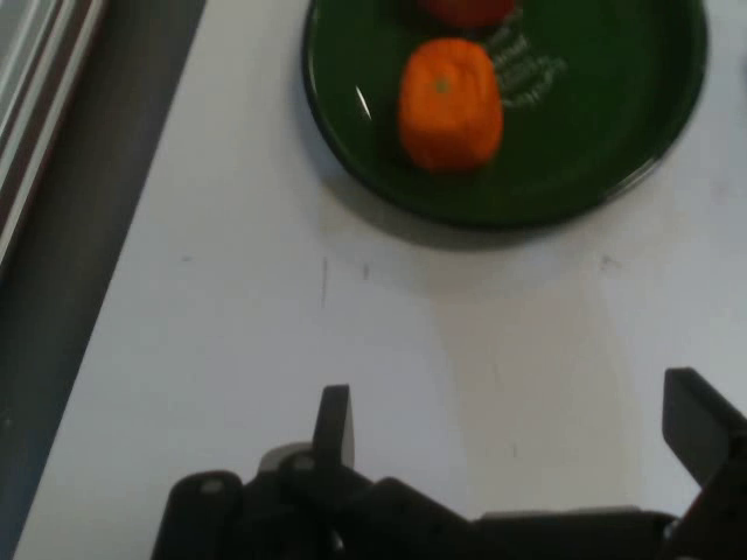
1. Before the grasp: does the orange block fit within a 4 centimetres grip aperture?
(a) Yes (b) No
(b) No
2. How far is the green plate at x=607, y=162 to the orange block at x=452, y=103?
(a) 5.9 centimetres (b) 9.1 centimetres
(b) 9.1 centimetres
